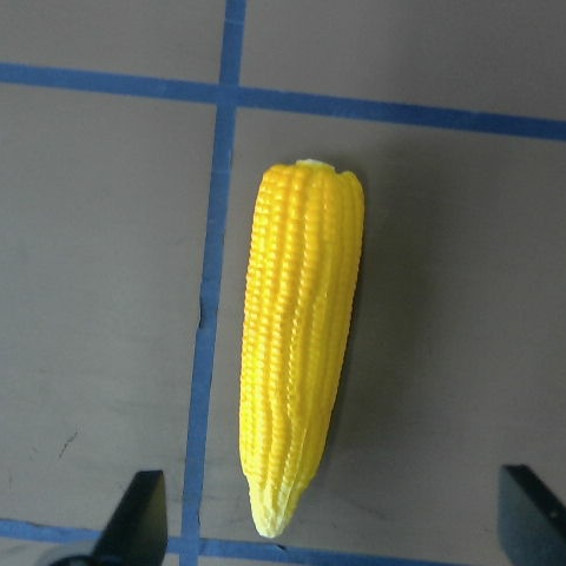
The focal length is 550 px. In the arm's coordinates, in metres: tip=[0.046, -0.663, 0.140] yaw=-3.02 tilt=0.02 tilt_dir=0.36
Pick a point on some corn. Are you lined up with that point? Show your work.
Corn: at (300, 342)
Spot straight below the gripper: (315, 388)
Error right in the picture ≈ -0.007 m
Error up in the picture ≈ 0.023 m
Picture right, in the arm's axes = (cos(yaw), sin(yaw)) = (cos(-3.02), sin(-3.02)) = (-0.993, -0.121)
Picture up, in the arm's axes = (-sin(yaw), cos(yaw)) = (0.121, -0.993)
Move = error right × picture right + error up × picture up = -0.007 × (-0.993, -0.121) + 0.023 × (0.121, -0.993) = (0.010, -0.022) m
New position = tip + move = (0.046, -0.663) + (0.010, -0.022) = (0.056, -0.685) m
Distance to move = √(0.010² + (-0.022)²) = 0.024 m
Lined up (within 0.02 m)? 0.024 ≥ 0.02, so no
